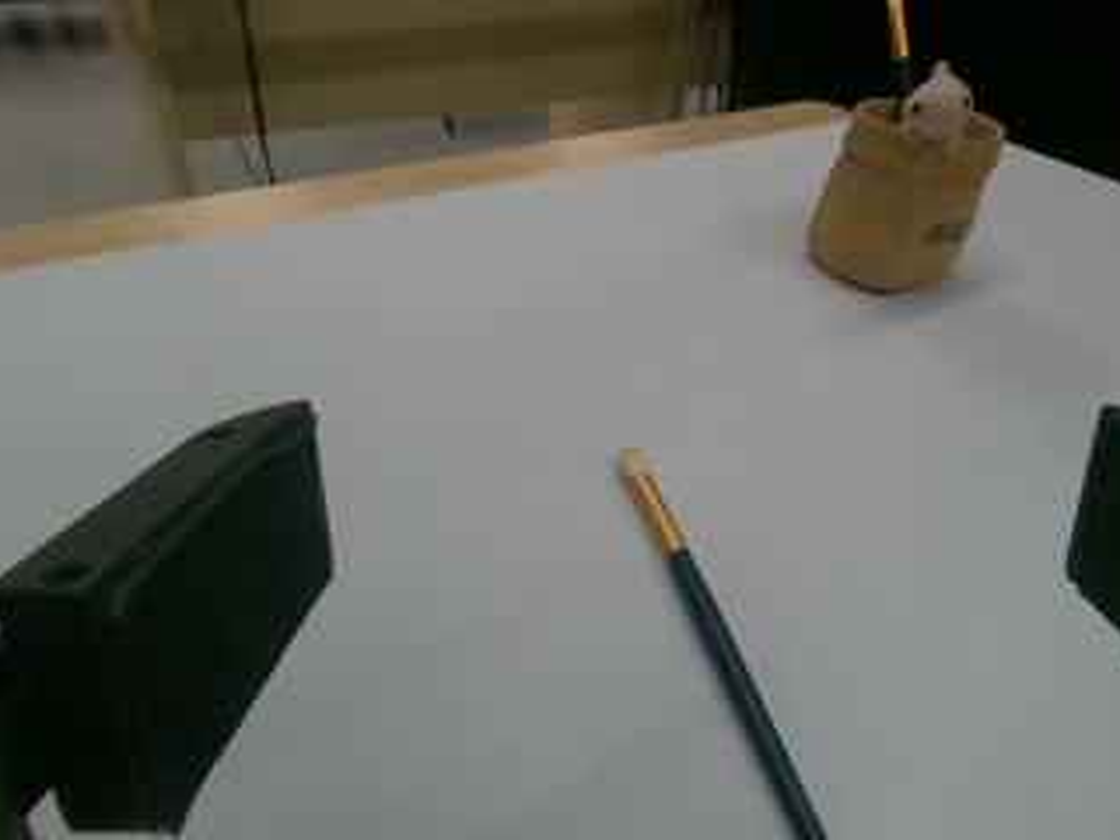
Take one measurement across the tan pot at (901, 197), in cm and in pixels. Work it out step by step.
Real size ≈ 7.2 cm
Edges: (835, 167), (972, 220)
Size in pixels = sqrt((972 - 835)^2 + (220 - 167)^2) = 147 px
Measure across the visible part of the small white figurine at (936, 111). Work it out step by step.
Real size ≈ 2.8 cm
Edges: (913, 92), (962, 132)
Size in pixels = sqrt((962 - 913)^2 + (132 - 92)^2) = 63 px
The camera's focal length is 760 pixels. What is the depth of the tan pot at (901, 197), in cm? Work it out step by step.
Distance = focal length * real size / size in pixels = 760 * 7.2 / 147 = 37.2 cm
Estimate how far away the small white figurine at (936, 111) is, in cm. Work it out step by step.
Distance = focal length * real size / size in pixels = 760 * 2.8 / 63 = 33.8 cm
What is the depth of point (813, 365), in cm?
32.4
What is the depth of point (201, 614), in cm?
6.7
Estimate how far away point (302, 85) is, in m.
1.430
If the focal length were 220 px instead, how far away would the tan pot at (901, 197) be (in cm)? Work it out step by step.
Distance = focal length * real size / size in pixels = 220 * 7.2 / 147 = 10.8 cm
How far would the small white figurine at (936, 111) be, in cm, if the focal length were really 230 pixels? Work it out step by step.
Distance = focal length * real size / size in pixels = 230 * 2.8 / 63 = 10.2 cm
